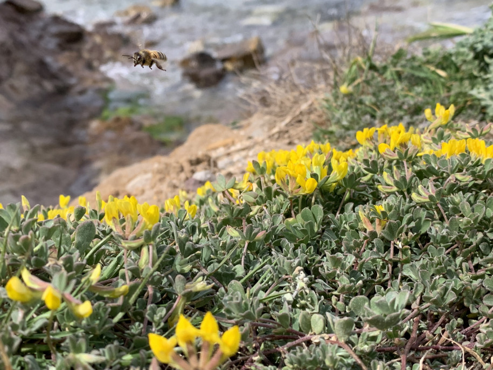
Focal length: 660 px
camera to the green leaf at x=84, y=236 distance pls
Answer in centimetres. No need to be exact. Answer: Approx. 24 centimetres.
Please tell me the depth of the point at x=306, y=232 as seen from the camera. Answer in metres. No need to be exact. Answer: Approx. 0.28 metres.
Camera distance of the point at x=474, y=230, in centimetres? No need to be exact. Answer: Approx. 28 centimetres.
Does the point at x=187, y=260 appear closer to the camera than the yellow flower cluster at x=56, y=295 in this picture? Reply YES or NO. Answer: NO.
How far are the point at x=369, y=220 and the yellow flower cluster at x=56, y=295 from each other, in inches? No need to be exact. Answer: Approx. 5 inches.
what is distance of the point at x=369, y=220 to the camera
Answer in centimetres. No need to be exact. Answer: Approx. 28 centimetres.
